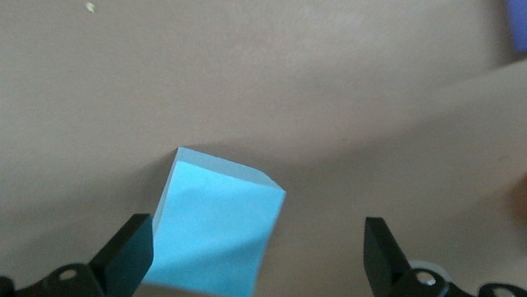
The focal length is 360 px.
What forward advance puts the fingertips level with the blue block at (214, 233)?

1.6 cm

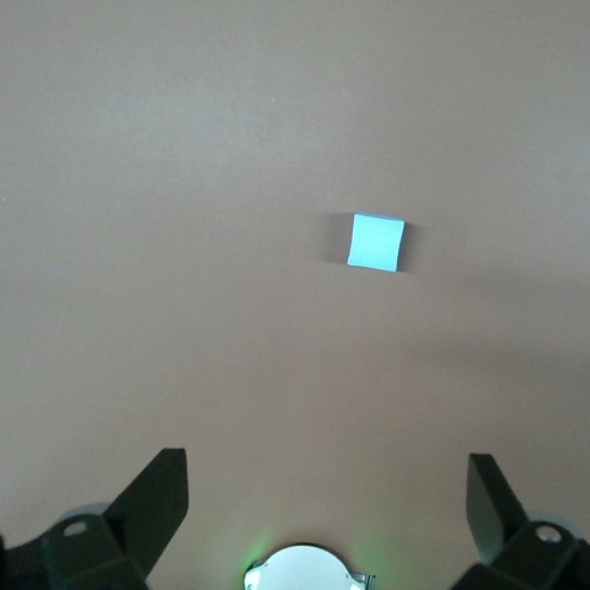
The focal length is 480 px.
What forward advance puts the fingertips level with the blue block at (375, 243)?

42.1 cm

